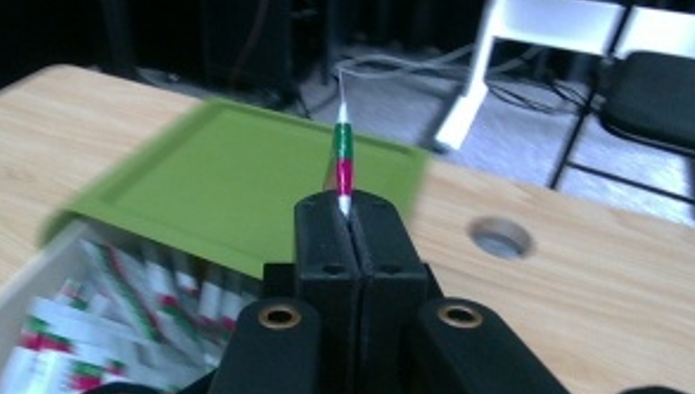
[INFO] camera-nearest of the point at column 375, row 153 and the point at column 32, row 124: the point at column 375, row 153
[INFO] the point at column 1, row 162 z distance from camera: 44 cm
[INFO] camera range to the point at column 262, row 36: 157 cm
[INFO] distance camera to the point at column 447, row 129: 163 cm
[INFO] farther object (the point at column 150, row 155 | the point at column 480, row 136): the point at column 480, row 136
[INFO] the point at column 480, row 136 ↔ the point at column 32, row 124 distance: 137 cm
